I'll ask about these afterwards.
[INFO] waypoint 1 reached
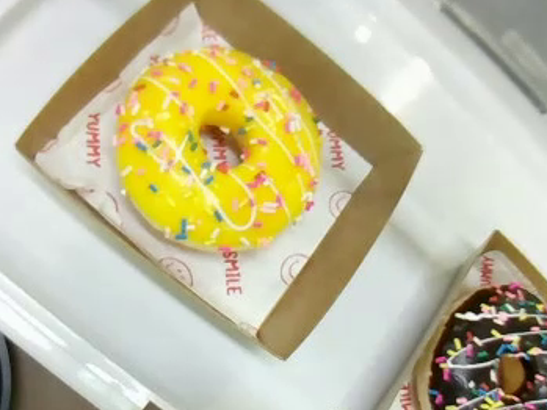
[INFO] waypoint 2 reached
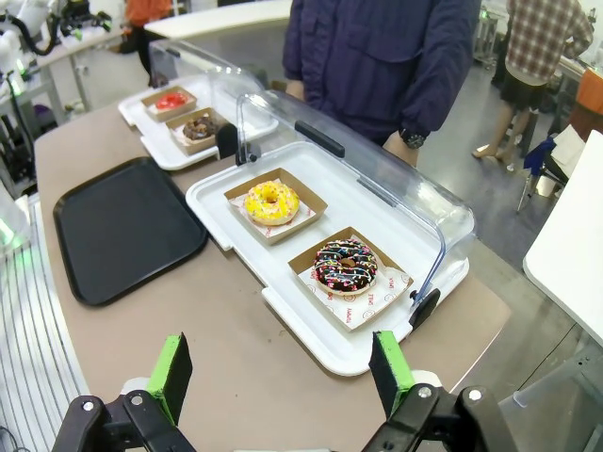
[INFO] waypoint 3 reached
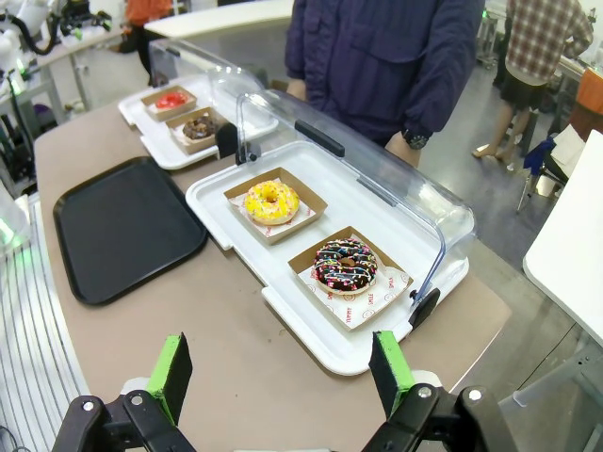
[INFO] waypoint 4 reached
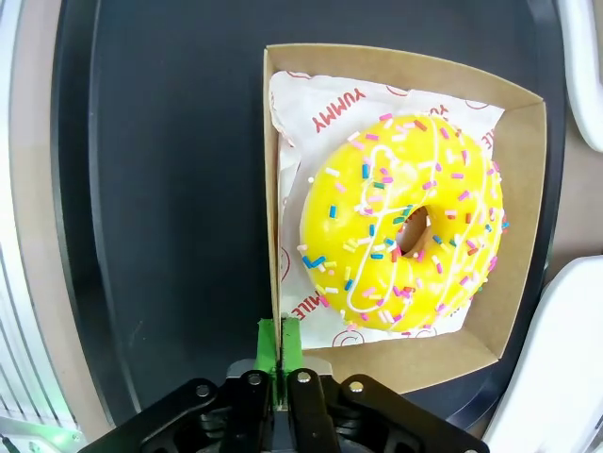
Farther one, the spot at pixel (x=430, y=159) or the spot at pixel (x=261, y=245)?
It's the spot at pixel (x=261, y=245).
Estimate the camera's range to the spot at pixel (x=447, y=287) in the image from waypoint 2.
Around 48 cm.
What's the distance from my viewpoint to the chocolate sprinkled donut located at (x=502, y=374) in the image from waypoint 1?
Close to 26 cm.
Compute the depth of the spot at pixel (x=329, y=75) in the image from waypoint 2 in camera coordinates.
Maybe 79 cm.
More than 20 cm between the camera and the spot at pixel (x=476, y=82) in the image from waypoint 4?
No
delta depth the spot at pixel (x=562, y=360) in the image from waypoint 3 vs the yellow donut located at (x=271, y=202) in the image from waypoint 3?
Something like 59 cm.
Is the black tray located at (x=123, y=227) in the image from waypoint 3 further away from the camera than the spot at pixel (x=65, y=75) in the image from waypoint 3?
No
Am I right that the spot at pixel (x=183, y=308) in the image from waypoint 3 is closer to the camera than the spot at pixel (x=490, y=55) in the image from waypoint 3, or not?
Yes
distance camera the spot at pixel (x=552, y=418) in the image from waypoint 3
Depth: 100 cm.
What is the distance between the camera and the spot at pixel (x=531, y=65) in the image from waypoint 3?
163 cm, roughly.
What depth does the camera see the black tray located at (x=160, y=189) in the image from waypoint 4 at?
The depth is 14 cm.
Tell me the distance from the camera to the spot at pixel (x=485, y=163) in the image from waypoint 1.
Around 33 cm.
